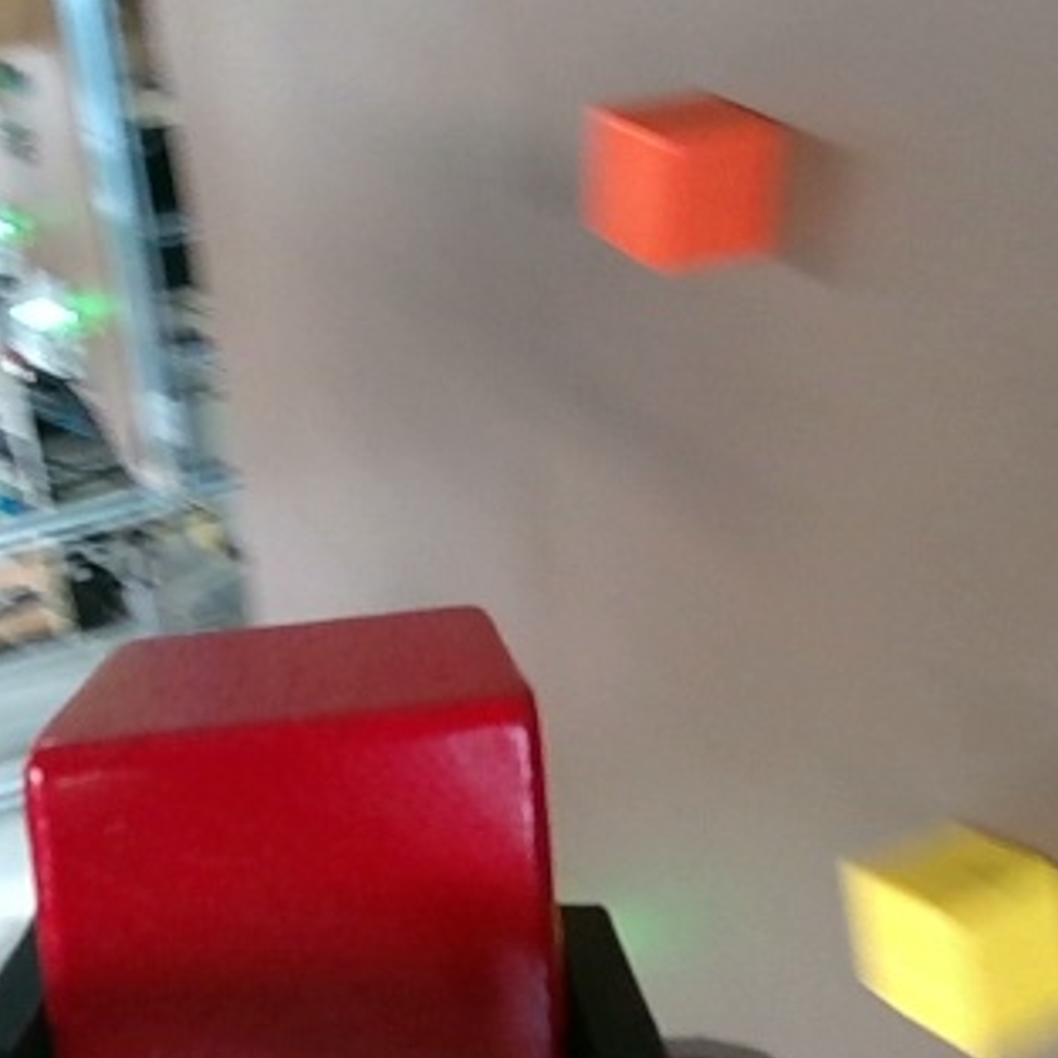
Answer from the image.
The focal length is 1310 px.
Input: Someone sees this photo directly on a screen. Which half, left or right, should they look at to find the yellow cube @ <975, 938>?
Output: right
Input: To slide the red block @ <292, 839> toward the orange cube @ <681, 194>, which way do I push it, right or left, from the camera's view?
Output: right
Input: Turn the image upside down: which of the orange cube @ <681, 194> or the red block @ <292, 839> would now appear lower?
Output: the orange cube
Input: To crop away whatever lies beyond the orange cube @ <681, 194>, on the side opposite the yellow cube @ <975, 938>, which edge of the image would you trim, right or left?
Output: left
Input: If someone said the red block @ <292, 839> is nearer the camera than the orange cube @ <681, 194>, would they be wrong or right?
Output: right
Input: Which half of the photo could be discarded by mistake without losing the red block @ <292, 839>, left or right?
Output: right
